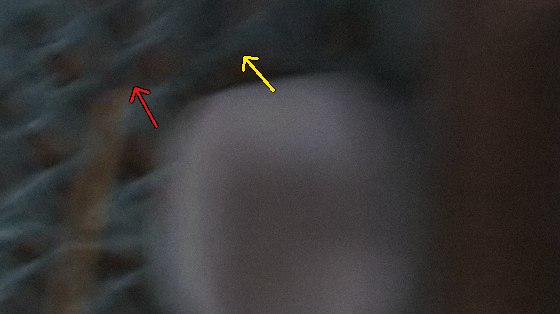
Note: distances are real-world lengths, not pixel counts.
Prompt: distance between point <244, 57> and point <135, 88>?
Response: 6.5 cm

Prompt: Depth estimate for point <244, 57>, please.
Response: 34.4 cm

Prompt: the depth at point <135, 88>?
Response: 34.2 cm

